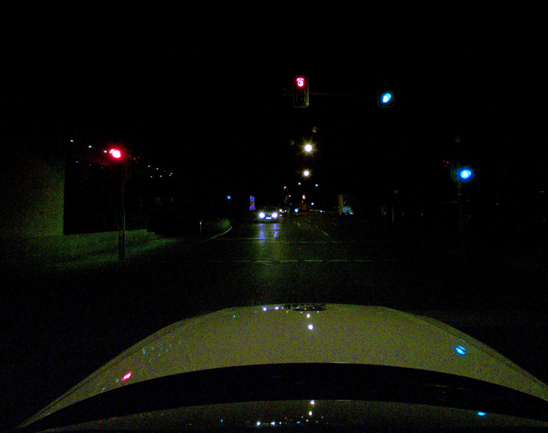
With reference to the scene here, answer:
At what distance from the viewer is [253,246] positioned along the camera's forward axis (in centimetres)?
1046

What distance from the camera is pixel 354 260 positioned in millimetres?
7182

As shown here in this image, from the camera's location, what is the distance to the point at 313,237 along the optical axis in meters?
12.9

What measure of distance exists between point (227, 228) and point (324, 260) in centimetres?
1077

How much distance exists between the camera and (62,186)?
795 cm

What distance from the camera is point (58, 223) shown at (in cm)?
787

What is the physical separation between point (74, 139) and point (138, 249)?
416 centimetres

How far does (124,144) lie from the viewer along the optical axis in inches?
384

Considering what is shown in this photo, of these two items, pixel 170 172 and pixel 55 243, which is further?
pixel 170 172

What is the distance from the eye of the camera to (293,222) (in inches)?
979

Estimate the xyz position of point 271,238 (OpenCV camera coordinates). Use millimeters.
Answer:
(-75, 1044, 13004)

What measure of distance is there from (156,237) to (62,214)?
15.2 feet

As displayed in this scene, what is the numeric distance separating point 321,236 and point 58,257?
32.4 feet

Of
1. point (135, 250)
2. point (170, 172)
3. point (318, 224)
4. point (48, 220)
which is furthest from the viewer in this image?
point (318, 224)

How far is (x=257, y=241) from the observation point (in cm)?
1204

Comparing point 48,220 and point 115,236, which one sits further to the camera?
point 115,236

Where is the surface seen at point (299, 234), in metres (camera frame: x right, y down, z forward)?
(1.47, 0.98, 14.51)

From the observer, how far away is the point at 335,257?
773 cm

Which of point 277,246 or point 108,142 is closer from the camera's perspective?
point 108,142

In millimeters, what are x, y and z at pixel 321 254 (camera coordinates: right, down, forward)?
(1536, 1191, 8254)

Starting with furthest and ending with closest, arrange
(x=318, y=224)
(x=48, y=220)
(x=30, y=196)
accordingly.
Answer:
(x=318, y=224)
(x=48, y=220)
(x=30, y=196)

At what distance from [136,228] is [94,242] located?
2134mm

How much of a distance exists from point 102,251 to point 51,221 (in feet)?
6.32
